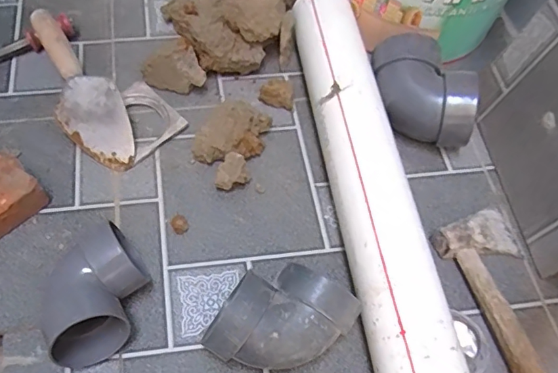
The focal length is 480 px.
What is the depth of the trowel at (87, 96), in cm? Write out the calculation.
Opposite edges: (31, 27), (135, 143)
Physical size ≈ 21.2 cm
Apparent size = √((135 - 31)² + (143 - 27)²) = 156 px
Distance from the camera = focal length · physical size / apparent size = 480 · 21.2 / 156 = 65.2 cm
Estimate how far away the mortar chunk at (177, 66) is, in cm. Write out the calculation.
Opposite edges: (143, 80), (195, 52)
Physical size ≈ 8.3 cm
Apparent size = √((195 - 143)² + (80 - 52)²) = 59 px
Distance from the camera = focal length · physical size / apparent size = 480 · 8.3 / 59 = 67.5 cm
